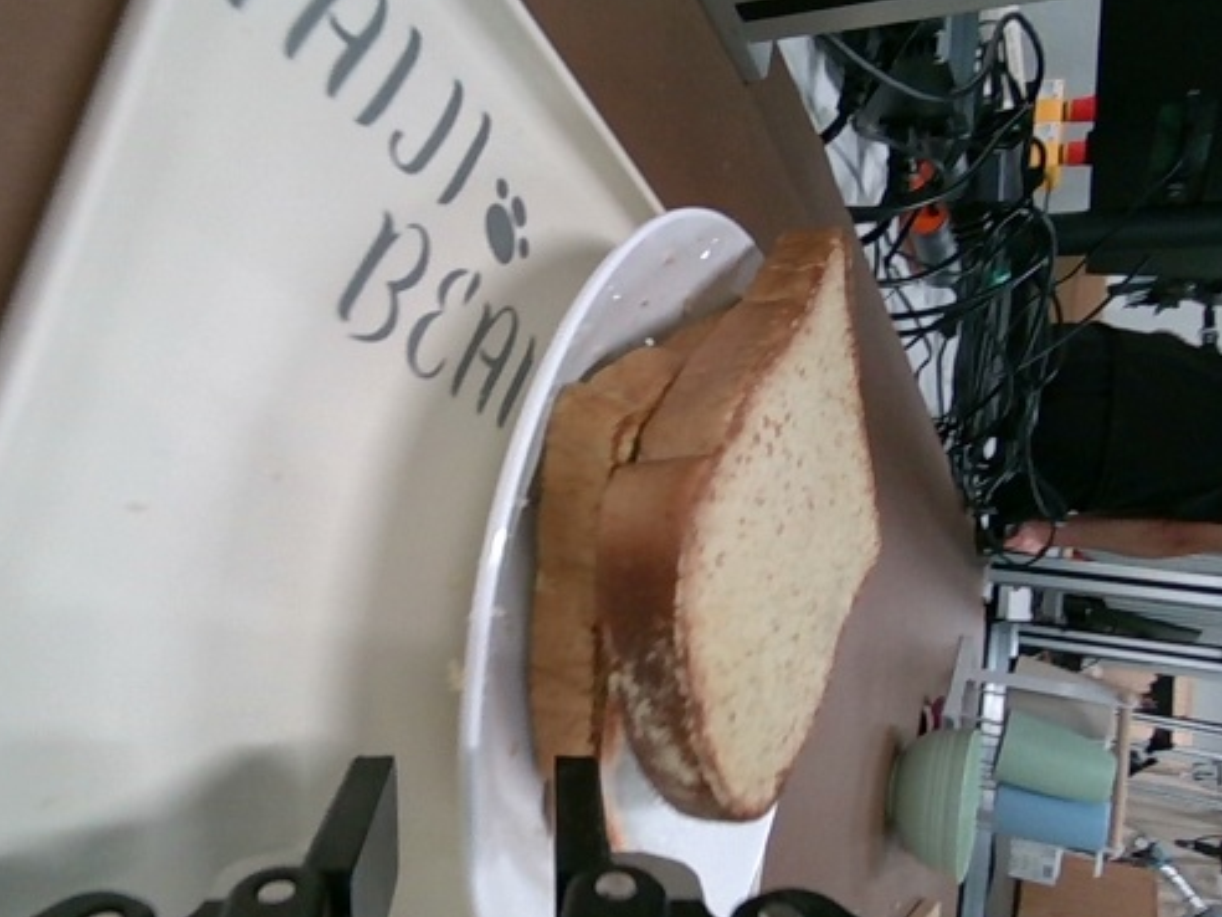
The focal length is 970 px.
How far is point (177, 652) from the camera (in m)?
0.16
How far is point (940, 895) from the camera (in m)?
1.06
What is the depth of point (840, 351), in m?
0.27
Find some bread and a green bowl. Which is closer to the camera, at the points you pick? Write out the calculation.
Bread: at (738, 530), depth: about 21.4 cm
Green bowl: at (932, 803), depth: about 75.1 cm
Depths: 21.4 < 75.1
Closer to the camera: bread
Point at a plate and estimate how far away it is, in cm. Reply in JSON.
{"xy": [689, 262], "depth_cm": 25.1}
